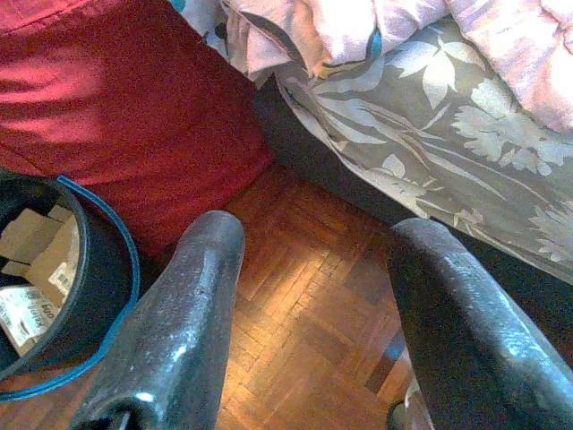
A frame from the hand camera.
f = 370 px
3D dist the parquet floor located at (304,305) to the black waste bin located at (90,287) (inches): 14.0
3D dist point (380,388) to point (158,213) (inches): 19.0
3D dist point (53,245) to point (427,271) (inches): 28.2
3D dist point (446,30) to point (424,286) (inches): 12.2
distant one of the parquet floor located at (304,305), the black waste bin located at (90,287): parquet floor
